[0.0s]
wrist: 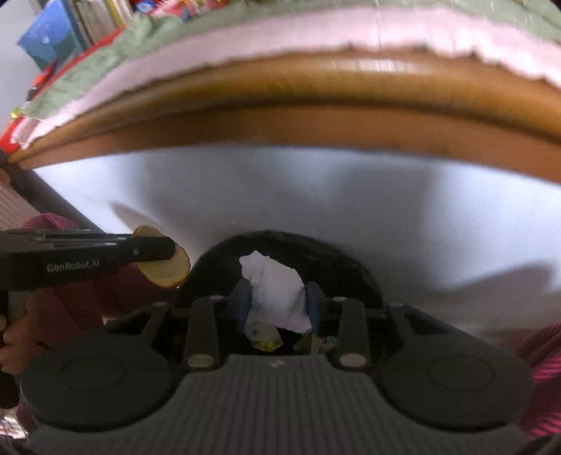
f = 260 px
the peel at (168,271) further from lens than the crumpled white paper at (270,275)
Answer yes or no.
Yes.

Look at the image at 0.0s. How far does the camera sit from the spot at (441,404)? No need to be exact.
4 centimeters.

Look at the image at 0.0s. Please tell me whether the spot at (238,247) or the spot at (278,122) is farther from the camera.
The spot at (238,247) is farther.

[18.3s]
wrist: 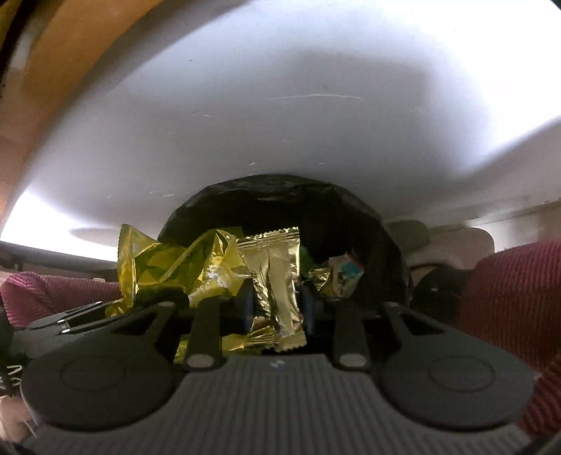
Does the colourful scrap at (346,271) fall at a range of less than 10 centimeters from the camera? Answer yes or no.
No.

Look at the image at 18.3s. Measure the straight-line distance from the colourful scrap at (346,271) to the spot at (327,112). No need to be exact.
Roughly 20 centimeters in a straight line.

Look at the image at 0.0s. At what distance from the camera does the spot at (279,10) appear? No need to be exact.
The depth is 15 centimeters.

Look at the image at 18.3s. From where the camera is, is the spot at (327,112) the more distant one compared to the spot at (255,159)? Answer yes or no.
No.

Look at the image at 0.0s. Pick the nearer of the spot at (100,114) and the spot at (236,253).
The spot at (100,114).

